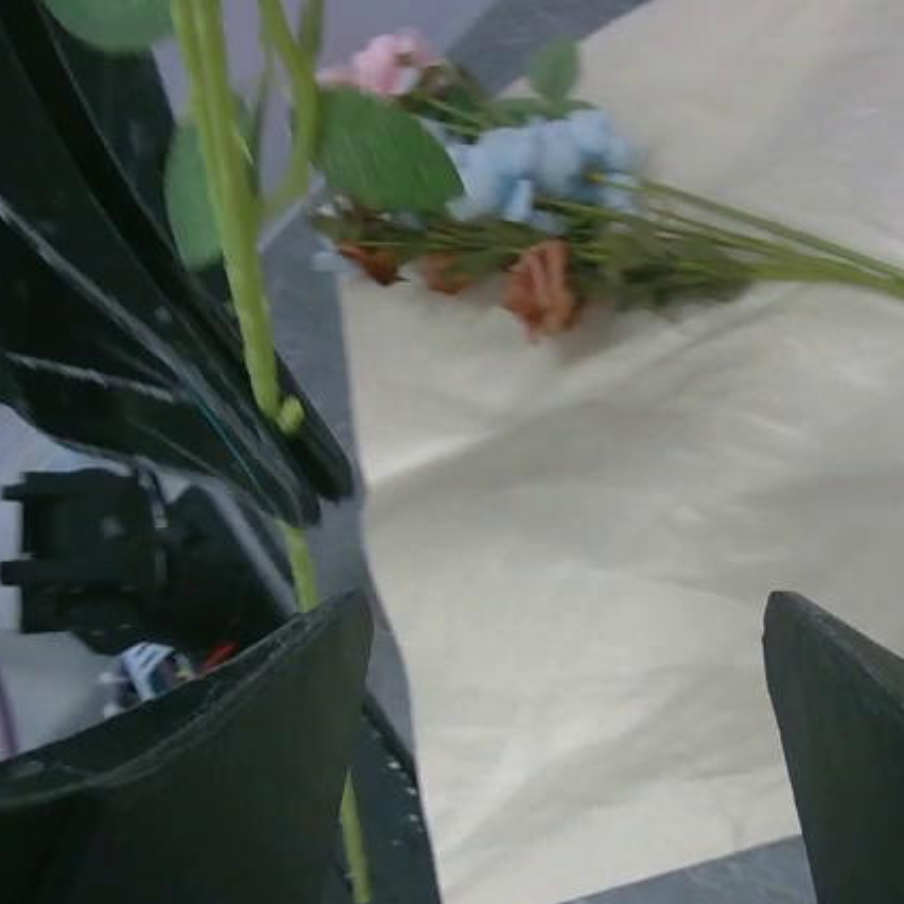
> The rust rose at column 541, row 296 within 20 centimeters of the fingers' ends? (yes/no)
No
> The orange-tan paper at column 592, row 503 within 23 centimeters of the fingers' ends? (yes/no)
No
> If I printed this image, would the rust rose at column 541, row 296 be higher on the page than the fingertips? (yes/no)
Yes
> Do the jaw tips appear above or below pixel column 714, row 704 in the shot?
Above
